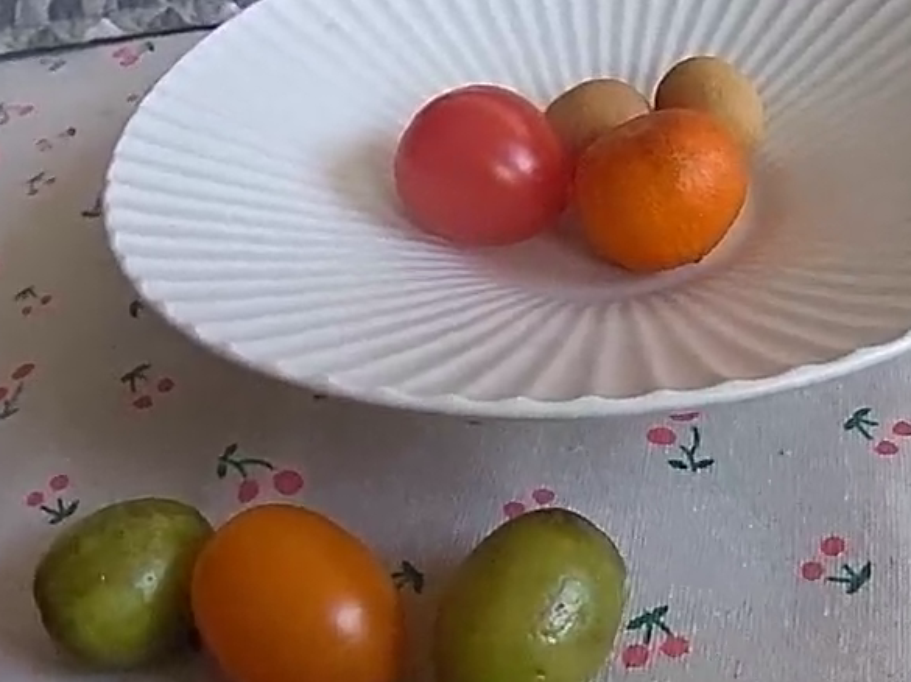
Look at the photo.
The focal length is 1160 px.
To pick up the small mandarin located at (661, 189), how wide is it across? 3.9 centimeters.
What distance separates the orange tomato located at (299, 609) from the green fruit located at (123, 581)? 3.4 centimeters.
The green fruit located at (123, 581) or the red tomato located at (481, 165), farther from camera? The red tomato.
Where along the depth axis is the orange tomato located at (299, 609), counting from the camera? 17.7 centimeters.
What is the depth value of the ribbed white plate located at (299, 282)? 22.6 centimeters.
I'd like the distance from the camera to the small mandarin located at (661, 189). 22.7 centimeters.
